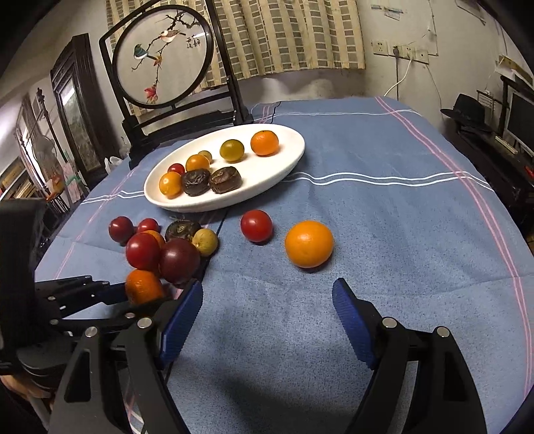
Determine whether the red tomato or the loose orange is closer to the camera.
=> Of the red tomato and the loose orange, the one in front from the camera's view is the loose orange.
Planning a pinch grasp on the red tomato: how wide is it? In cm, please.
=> To grasp the red tomato, the gripper must open about 3.1 cm.
